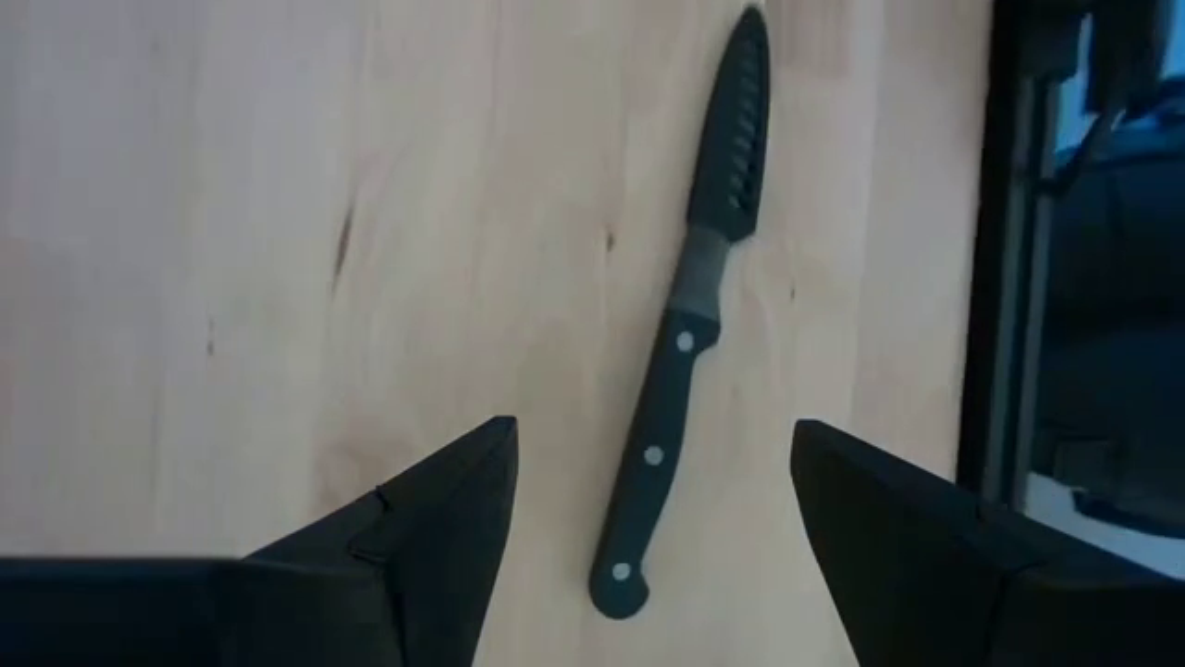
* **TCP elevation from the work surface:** 9.9 cm
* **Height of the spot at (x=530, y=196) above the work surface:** 0.0 cm
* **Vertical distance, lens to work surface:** 20.5 cm
